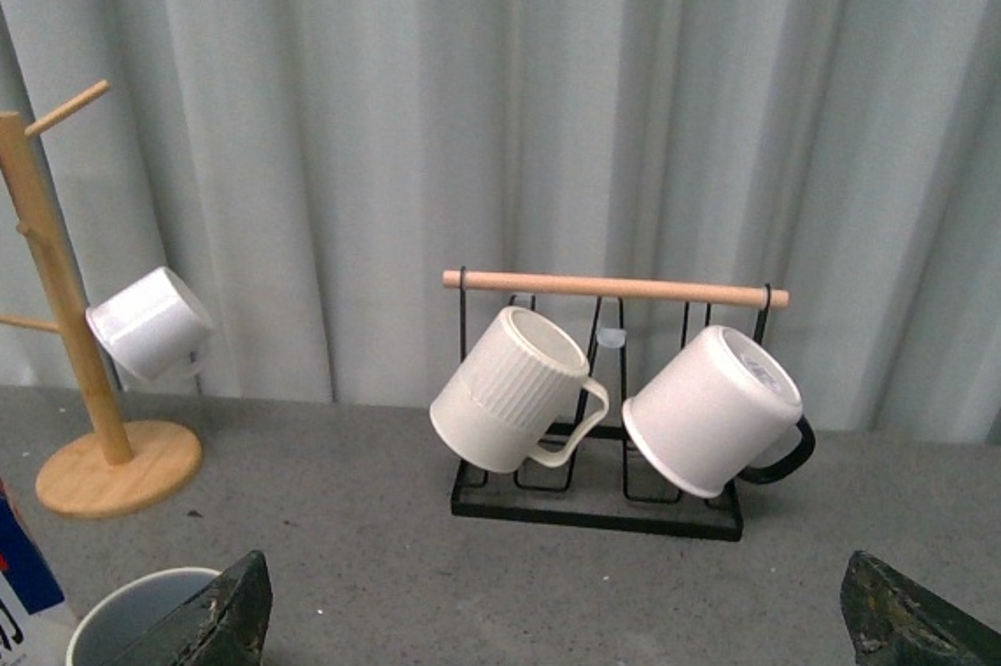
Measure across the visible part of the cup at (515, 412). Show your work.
Physical size ~ 11.2 cm
Edges: (476, 466), (570, 340)
Size in pixels = sqrt((570 - 476)**2 + (466 - 340)**2) = 157 px
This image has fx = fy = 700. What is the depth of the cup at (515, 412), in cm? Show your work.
Distance from the camera = focal length * physical size / size in pixels = 700 * 11.2 / 157 = 49.9 cm
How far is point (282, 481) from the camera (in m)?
0.592
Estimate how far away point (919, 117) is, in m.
0.528
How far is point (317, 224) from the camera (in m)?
0.621
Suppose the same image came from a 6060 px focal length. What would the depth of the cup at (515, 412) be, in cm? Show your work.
Distance from the camera = focal length * physical size / size in pixels = 6060 * 11.2 / 157 = 432.3 cm
